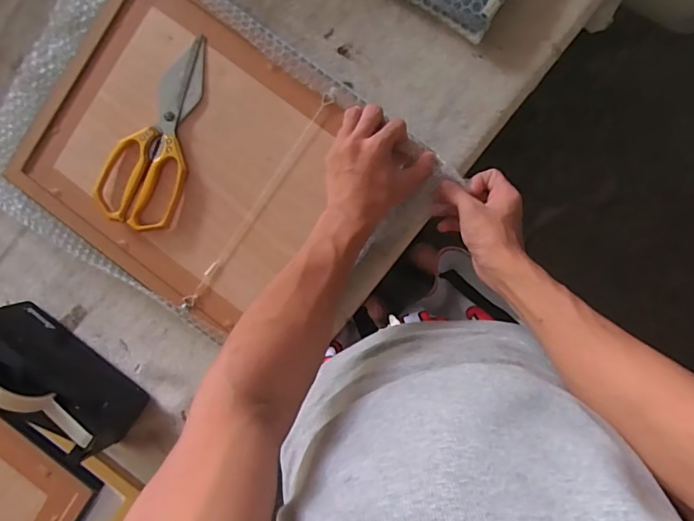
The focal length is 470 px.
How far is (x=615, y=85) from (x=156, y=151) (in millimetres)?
1145

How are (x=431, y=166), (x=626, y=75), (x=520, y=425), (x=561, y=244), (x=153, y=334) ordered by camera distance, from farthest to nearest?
(x=561, y=244) → (x=626, y=75) → (x=153, y=334) → (x=431, y=166) → (x=520, y=425)

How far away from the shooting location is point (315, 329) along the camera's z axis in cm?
36.3

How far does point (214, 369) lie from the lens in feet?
0.985

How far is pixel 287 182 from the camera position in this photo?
0.537 metres

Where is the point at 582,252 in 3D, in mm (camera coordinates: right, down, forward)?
(641, -23, 1349)

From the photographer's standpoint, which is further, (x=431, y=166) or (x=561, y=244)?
(x=561, y=244)

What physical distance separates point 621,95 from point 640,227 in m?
0.341

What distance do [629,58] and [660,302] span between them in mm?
622

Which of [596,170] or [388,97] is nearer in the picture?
[388,97]

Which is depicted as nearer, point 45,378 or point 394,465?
point 394,465

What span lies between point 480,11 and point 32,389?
62.4 cm

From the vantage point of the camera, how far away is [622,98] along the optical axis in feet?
4.005

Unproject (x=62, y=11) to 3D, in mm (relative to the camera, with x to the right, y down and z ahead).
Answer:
(-344, -300, 547)

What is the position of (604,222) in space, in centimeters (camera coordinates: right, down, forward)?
(68.4, -10.1, 132.1)

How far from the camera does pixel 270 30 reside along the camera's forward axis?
0.524 metres

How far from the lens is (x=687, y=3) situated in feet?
2.316

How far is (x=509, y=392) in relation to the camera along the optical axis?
320mm

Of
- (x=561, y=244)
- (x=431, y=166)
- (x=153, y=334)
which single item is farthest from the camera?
(x=561, y=244)

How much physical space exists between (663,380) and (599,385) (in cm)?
4.1

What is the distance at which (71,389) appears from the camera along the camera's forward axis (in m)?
0.534

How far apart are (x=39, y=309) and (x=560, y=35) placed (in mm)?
691

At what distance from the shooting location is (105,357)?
1.915 ft
